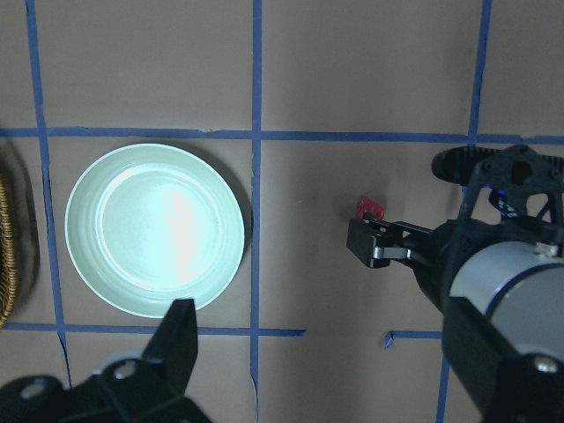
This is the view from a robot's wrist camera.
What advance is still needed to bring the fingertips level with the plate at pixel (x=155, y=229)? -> 12.0 inches
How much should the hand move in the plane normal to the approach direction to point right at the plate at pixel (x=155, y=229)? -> left by 6.8 inches and down by 1.9 inches
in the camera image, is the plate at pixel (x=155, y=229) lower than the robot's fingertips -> no
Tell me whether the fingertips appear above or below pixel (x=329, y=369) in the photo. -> above
